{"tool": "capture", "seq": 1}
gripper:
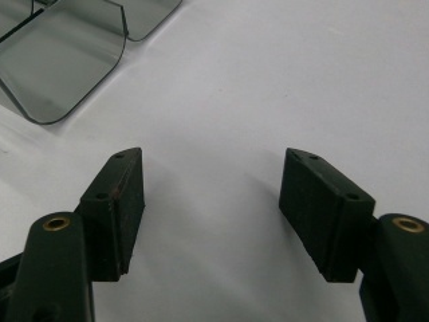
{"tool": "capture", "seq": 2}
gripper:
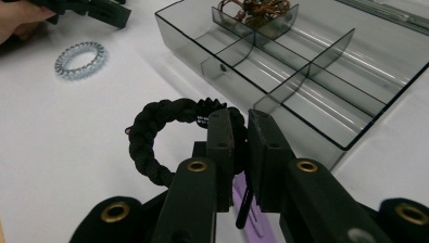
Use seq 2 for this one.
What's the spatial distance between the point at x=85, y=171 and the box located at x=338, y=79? 20.9 cm
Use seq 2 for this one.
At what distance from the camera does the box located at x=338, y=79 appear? 19.2 cm
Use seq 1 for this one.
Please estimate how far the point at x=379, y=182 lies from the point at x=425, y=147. 2.9 cm
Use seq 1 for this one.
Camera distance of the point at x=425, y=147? 12.9 cm
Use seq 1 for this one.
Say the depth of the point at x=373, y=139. 12.8 cm
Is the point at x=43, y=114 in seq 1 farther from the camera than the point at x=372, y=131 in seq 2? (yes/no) no
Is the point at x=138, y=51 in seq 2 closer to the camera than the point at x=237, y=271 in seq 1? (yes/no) no
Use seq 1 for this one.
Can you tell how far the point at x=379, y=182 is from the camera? 11.8 cm
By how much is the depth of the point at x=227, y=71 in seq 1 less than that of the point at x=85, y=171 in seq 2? 3.0 cm
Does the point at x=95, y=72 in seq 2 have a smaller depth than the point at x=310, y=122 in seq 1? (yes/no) no
